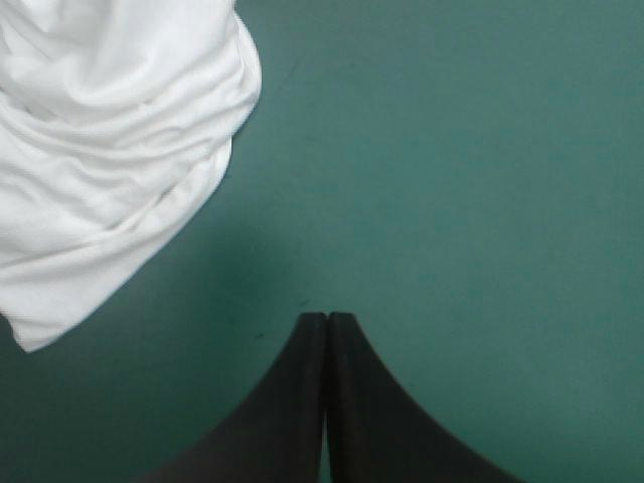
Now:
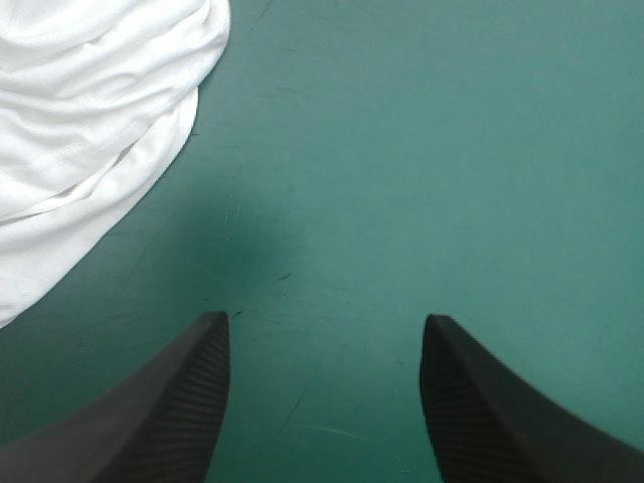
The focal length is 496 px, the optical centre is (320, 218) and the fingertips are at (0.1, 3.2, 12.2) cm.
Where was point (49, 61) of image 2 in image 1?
[111, 118]
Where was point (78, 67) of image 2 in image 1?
[134, 123]
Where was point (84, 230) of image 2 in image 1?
[126, 259]
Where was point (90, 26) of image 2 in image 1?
[145, 90]
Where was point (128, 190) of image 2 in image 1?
[167, 225]
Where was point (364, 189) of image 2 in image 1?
[376, 225]
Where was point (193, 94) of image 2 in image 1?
[227, 143]
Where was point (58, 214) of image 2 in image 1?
[106, 245]
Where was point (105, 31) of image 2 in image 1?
[157, 93]
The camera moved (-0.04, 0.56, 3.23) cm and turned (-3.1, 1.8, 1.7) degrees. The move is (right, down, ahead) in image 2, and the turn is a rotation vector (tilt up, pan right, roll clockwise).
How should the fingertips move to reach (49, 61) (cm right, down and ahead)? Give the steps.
Match in image 1: (111, 118)
Lens distortion: small
Corrected for the turn = (111, 118) rotated by (3.1, -1.8, -1.7) degrees = (86, 95)
Parallax in x = 86 - 49 = 37 px
Pixels from centre = 86 - 320 = -234 px
Depth = (focal length · move right - pixels from centre · move ahead) / parallax = (496 · (-0.04) - (-234) · 3.23) / 37 = (-19.84 - (-755.82)) / 37 = 735.98 / 37 = 19.9 cm
Right of the camera ≈ -10.7 cm
Down from the camera ≈ -6.2 cm
From the fingertips = (right, down, depth) - fingertips = (-10.7, -6.2, 19.9) - (0.1, 3.2, 12.2) = (-10.8, -9.4, 7.7) cm
Between the fingers? no
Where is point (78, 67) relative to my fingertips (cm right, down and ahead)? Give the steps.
Match in image 1: (134, 123)
Lens distortion: small
Corrected for the turn = (134, 123) rotated by (3.1, -1.8, -1.7) degrees = (110, 99)
Parallax in x = 110 - 78 = 32 px
Pixels from centre = 110 - 320 = -210 px
Depth = (focal length · move right - pixels from centre · move ahead) / parallax = (496 · (-0.04) - (-210) · 3.23) / 32 = (-19.84 - (-678.3)) / 32 = 658.46 / 32 = 20.6 cm
Right of the camera ≈ -9.9 cm
Down from the camera ≈ -6.2 cm
From the fingertips = (right, down, depth) - fingertips = (-9.9, -6.2, 20.6) - (0.1, 3.2, 12.2) = (-10.0, -9.4, 8.4) cm
Between the fingers? no
